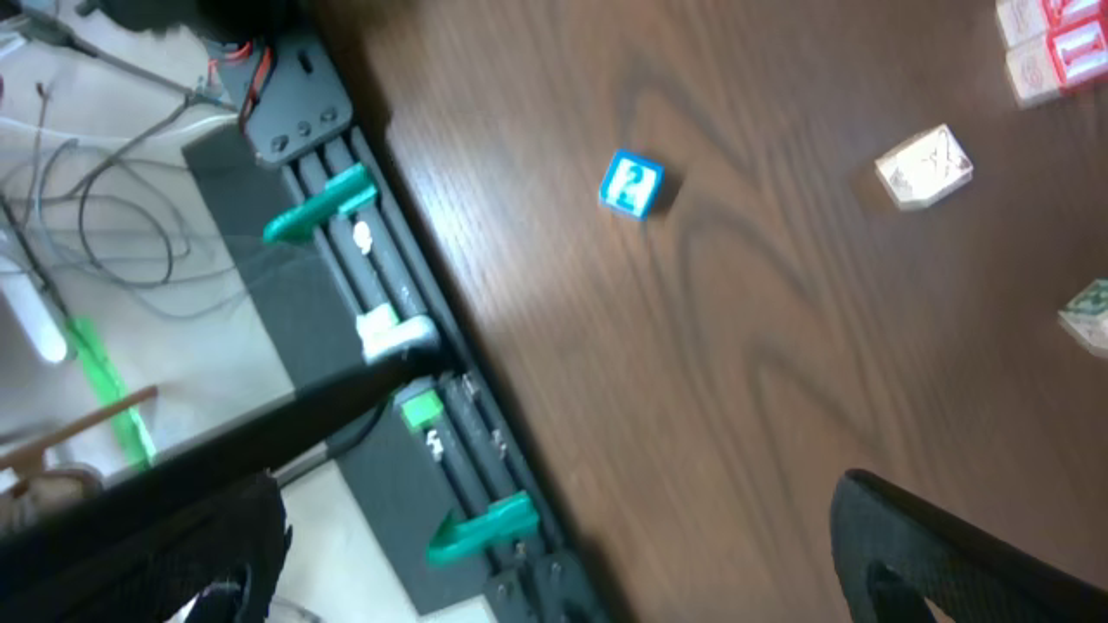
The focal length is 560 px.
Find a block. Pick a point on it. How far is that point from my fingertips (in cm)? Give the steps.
Where the fingertips would meet: pixel (547, 515), depth ≈ 9.5 cm
Block: pixel (925, 170), depth ≈ 30.6 cm
Forward = object depth − fingertip depth = 30.6 − 9.5 = 21.1 cm
Right of the fingertips ≈ 20.7 cm
Down from the fingertips ≈ -11.1 cm
Straight-line distance = √(forward² + right² + down²) = √(21.1² + 20.7² + (-11.1)²) = 31.6 cm
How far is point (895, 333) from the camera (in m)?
0.347
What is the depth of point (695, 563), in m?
0.377
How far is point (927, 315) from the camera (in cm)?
34.4
